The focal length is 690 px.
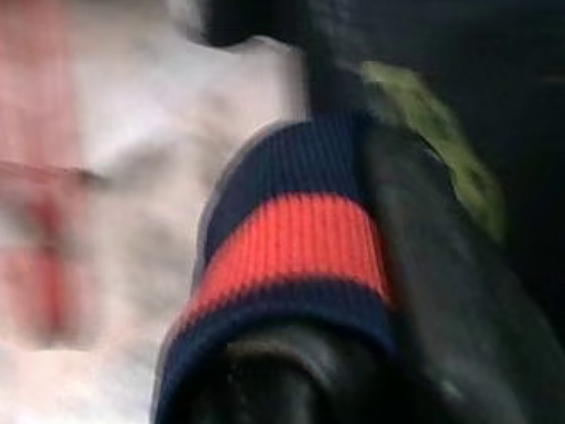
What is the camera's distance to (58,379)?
35.28 inches

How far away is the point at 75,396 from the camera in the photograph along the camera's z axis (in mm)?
882

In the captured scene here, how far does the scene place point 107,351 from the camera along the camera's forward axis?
0.908 m

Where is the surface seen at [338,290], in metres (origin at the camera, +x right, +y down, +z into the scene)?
(0.005, 0.006, 0.059)

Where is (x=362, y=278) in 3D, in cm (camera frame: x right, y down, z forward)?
(0.7, 0.6, 6.0)

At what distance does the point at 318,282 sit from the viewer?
0.060m

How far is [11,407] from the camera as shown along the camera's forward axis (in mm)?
884

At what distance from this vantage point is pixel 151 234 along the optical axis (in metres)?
0.998

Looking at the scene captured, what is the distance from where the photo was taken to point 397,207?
0.066 metres

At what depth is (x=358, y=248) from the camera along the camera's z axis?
6.2 cm

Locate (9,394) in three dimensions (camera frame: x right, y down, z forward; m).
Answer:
(-0.349, 0.232, 0.894)

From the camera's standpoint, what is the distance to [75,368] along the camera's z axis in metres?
0.902
